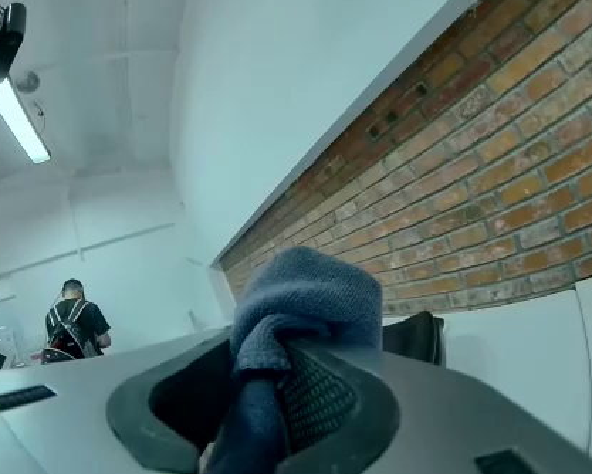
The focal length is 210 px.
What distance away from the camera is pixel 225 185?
1322 mm

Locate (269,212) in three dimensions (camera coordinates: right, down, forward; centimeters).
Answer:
(-16.3, -15.2, 129.5)

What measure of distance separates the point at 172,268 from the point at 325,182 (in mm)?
2206

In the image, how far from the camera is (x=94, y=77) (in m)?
1.044

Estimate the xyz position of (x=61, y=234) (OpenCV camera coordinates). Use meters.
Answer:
(-2.822, 0.021, 1.669)

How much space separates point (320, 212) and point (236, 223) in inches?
25.22

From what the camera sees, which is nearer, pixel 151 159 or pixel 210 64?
pixel 210 64

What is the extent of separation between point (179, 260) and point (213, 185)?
4.485 feet

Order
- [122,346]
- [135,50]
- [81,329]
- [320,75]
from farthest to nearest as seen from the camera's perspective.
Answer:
[122,346], [135,50], [81,329], [320,75]

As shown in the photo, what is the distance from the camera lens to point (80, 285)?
3.972 feet

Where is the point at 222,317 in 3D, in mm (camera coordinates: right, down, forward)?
(-851, 972, 2370)

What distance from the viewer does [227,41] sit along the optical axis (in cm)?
79.1

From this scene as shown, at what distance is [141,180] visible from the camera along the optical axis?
7.902ft

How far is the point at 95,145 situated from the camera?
1683 millimetres

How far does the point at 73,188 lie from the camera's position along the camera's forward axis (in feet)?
6.127

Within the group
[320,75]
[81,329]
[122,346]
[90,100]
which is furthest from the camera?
[122,346]

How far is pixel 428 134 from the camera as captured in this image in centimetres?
53.5

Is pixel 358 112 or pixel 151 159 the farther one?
pixel 151 159

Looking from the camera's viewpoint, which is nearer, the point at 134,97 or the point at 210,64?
the point at 210,64

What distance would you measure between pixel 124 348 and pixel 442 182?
2854 millimetres

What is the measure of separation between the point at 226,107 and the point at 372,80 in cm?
85.7

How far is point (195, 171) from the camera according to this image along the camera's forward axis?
1.764 m

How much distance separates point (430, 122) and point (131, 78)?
231.1cm
